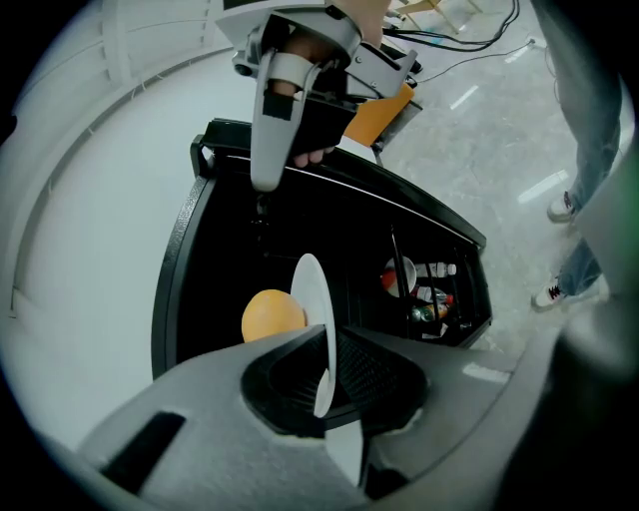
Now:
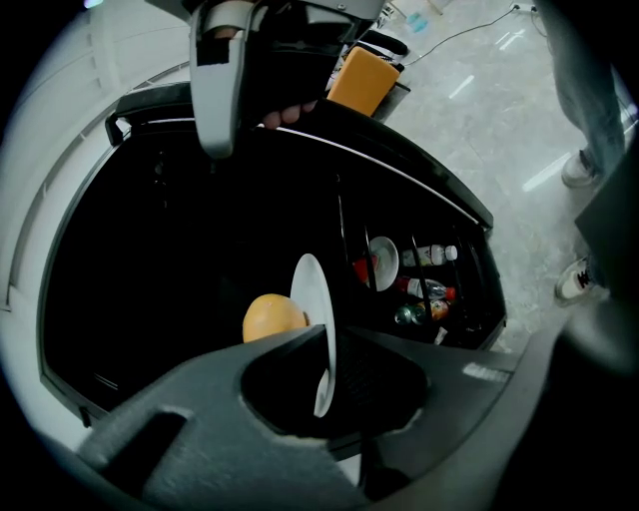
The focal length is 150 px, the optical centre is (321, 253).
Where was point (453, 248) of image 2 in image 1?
[453, 265]
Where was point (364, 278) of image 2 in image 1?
[387, 287]
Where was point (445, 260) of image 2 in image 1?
[447, 274]
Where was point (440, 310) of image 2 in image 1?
[442, 311]
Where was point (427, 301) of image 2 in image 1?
[436, 305]
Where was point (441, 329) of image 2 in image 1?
[444, 325]
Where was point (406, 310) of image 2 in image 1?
[417, 311]
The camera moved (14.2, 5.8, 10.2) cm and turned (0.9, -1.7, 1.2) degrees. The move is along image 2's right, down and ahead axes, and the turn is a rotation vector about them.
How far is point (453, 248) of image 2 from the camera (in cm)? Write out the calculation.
Same point in image 1: (453, 265)
Lens distortion: too large to triangulate
Estimated depth ≈ 33.5 cm
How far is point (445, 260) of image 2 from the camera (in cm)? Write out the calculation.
Same point in image 1: (447, 274)
Lens distortion: too large to triangulate
Estimated depth ≈ 35.6 cm
